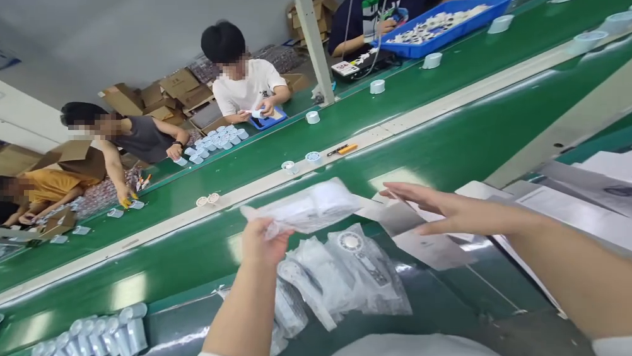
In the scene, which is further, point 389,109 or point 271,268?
point 389,109

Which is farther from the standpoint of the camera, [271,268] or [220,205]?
[220,205]

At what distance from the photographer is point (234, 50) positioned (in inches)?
32.89

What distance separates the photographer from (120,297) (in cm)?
319.2

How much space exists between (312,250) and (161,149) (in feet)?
4.353

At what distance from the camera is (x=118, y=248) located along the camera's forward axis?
757 mm

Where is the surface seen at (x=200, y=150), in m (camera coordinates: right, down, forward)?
(-0.619, -0.200, 0.960)

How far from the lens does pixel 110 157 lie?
891 millimetres

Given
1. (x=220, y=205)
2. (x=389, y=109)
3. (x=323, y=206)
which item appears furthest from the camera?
(x=389, y=109)

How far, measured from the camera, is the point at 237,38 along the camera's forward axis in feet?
2.599

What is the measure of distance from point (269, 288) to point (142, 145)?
1.432 metres

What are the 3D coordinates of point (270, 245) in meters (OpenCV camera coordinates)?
(-0.074, 0.148, 0.325)

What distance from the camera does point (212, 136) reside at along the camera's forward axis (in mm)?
1013

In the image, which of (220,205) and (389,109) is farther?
(389,109)

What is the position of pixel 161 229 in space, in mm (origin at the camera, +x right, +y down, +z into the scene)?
(-704, 324, 768)

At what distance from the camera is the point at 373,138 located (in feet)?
2.729

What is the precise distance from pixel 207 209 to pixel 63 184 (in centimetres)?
147.1

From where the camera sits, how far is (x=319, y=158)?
2.582ft

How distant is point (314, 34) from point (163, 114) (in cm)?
292.2

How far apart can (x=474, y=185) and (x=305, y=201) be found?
0.526m

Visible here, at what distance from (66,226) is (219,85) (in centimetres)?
150.2

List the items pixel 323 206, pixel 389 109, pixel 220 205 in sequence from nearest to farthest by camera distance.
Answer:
pixel 323 206 → pixel 220 205 → pixel 389 109

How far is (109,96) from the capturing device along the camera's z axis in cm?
209.6
